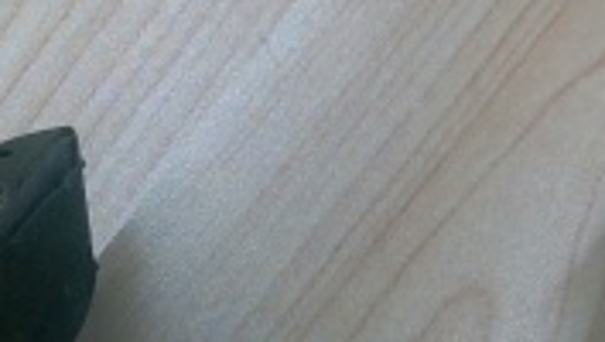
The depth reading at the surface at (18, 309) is 7.4 cm.
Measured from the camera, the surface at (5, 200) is 7.5 cm away.
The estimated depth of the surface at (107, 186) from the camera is 10.8 cm.
